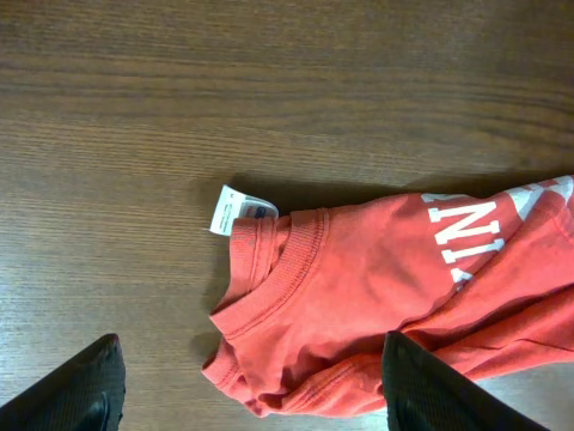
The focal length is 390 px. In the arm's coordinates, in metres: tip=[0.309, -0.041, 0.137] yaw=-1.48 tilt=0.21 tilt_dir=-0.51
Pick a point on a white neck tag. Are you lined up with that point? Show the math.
White neck tag: at (239, 205)
Where the gripper would land: (225, 207)
Gap right in the picture ~ 0.008 m
Gap up in the picture ~ 0.001 m
Picture right, in the arm's axes = (cos(yaw), sin(yaw)) = (cos(-1.48), sin(-1.48)) = (0.091, -0.996)
Picture up, in the arm's axes = (-sin(yaw), cos(yaw)) = (0.996, 0.091)
Move = gap right * picture right + gap up * picture up = 0.008 * (0.091, -0.996) + 0.001 * (0.996, 0.091) = (0.002, -0.008) m
Target = tip + move = (0.309, -0.041) + (0.002, -0.008) = (0.311, -0.049) m
Distance to move = sqrt(0.002**2 + (-0.008)**2) = 0.008 m
Lined up (within 0.02 m)? 0.008 < 0.02, so yes
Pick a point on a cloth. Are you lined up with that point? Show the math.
Cloth: at (455, 268)
Where the gripper would land: (225, 207)
Gap right in the picture ~ 0.142 m
Gap up in the picture ~ -0.039 m
Picture right, in the arm's axes = (cos(yaw), sin(yaw)) = (cos(-1.48), sin(-1.48)) = (0.091, -0.996)
Picture up, in the arm's axes = (-sin(yaw), cos(yaw)) = (0.996, 0.091)
Move = gap right * picture right + gap up * picture up = 0.142 * (0.091, -0.996) + (-0.039) * (0.996, 0.091) = (-0.026, -0.145) m
Target = tip + move = (0.309, -0.041) + (-0.026, -0.145) = (0.283, -0.186) m
Distance to move = sqrt((-0.026)**2 + (-0.145)**2) = 0.147 m
Lined up (within 0.02 m)? 0.147 >= 0.02, so no
